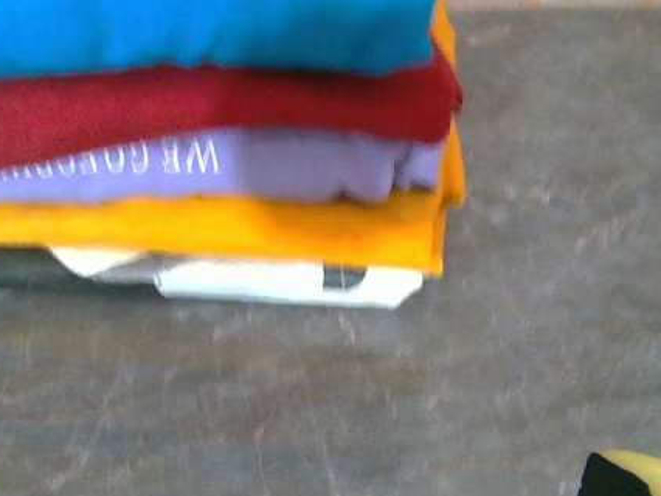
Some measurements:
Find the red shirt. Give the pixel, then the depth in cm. x=92, y=120, 17.7 centimetres
